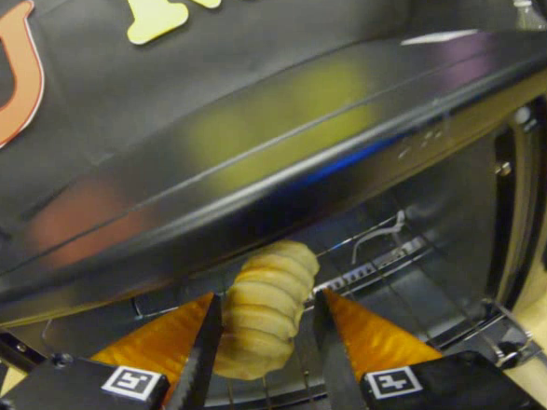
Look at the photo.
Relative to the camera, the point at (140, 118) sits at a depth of 420 mm.
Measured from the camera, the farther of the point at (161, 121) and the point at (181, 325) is the point at (161, 121).
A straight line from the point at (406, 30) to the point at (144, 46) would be 477 mm long.
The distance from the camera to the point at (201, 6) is 375 mm.
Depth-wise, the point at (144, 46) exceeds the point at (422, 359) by 306 mm.
